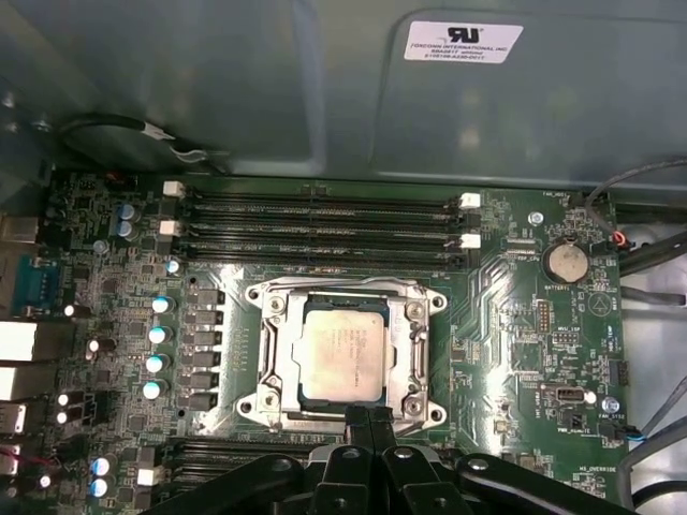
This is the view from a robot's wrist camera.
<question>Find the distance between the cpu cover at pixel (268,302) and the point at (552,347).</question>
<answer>~145 mm</answer>
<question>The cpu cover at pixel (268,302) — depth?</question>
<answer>~210 mm</answer>
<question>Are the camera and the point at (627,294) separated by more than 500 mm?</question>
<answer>no</answer>
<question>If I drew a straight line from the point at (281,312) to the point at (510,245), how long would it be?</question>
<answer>~124 mm</answer>
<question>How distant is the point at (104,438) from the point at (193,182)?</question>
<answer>~135 mm</answer>
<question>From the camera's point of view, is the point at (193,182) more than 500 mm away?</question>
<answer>no</answer>
